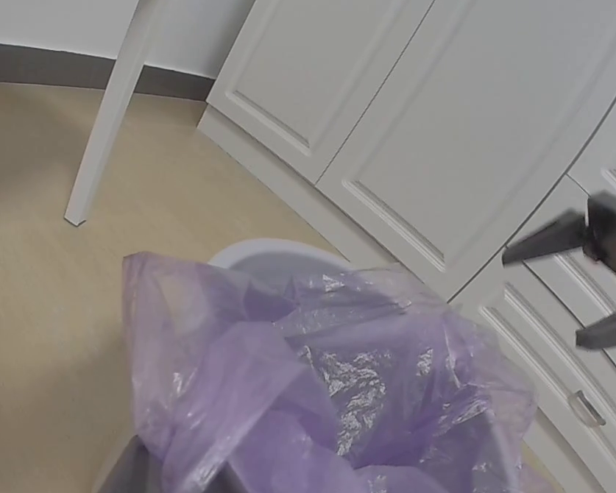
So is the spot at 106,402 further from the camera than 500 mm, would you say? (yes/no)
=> no
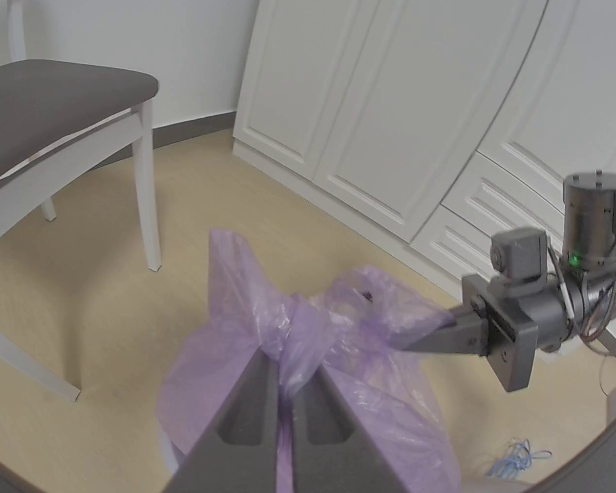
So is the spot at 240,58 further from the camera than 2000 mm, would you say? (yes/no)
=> no
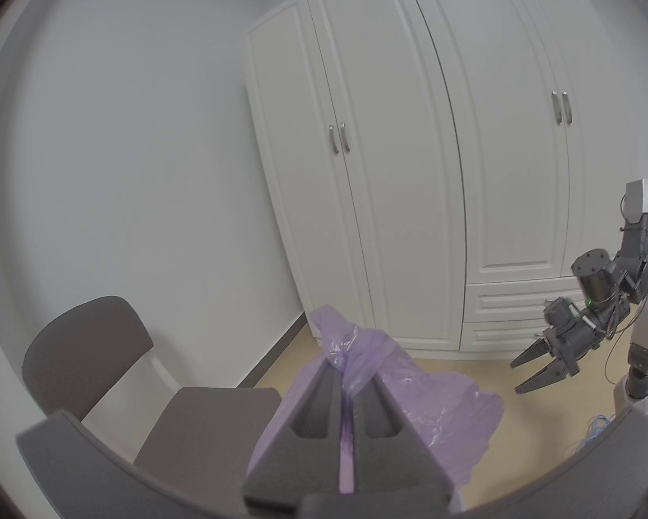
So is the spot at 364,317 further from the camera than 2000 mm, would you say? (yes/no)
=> no
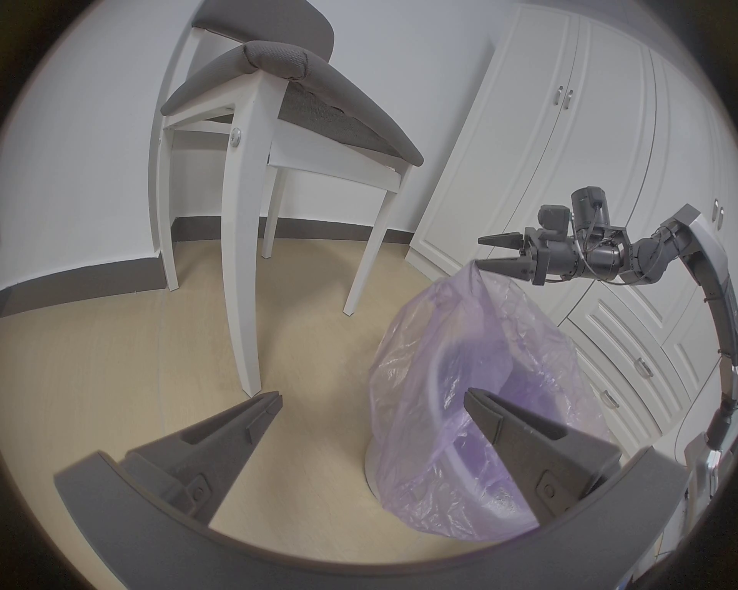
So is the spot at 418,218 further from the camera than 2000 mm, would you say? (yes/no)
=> no
